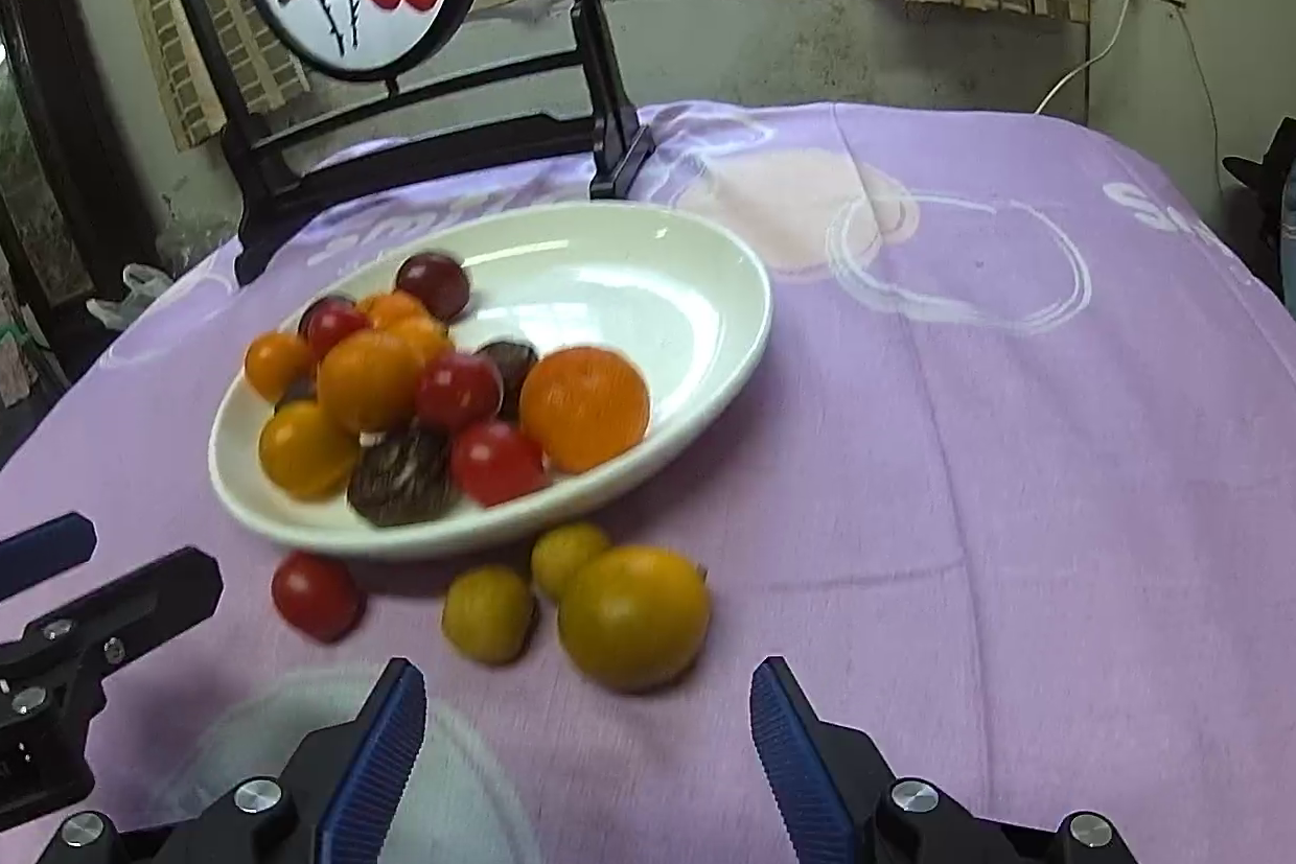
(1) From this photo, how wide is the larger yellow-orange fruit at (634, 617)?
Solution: About 0.039 m
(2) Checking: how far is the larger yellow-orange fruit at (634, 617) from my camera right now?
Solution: About 0.156 m
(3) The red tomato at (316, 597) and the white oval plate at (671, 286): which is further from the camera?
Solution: The white oval plate
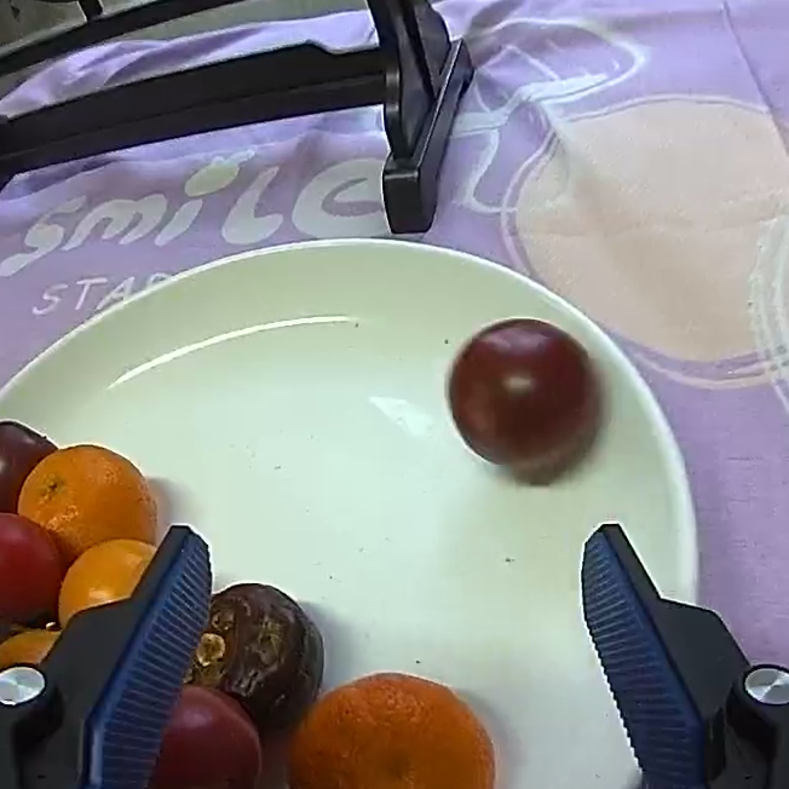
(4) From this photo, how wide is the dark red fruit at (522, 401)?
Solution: About 0.046 m
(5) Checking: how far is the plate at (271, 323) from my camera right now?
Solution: About 0.273 m
